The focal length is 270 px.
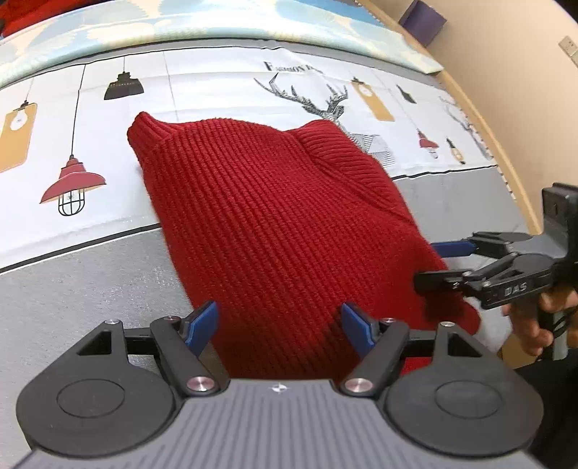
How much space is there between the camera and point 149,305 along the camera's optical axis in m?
0.207

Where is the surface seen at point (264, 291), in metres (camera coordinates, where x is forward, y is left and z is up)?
(0.149, 0.010, -0.029)

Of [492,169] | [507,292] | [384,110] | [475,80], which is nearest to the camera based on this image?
[507,292]

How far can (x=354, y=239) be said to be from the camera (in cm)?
19.1

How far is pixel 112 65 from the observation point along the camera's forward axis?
284mm

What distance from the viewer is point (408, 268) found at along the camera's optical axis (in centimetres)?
20.8

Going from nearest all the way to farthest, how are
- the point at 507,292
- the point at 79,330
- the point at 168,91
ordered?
the point at 507,292, the point at 79,330, the point at 168,91

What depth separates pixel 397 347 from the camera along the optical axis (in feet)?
0.253

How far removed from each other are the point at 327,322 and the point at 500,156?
915 mm

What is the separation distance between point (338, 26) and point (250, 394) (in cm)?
87.0

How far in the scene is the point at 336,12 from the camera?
2.168ft

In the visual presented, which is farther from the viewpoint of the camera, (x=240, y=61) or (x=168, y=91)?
(x=240, y=61)

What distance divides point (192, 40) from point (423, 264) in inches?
19.45

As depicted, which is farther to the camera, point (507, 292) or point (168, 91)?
point (168, 91)

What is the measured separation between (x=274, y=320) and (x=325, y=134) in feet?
0.540

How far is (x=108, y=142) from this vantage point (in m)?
0.244

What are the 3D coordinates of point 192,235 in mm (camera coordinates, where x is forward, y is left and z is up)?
(158, 55, 3)

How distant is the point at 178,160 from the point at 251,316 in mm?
114

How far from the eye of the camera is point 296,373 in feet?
0.465

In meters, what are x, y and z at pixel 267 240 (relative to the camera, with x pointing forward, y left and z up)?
(0.156, 0.008, 0.000)

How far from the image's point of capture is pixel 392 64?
2.024 ft

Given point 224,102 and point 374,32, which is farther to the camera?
point 374,32

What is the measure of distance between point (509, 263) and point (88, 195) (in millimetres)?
396
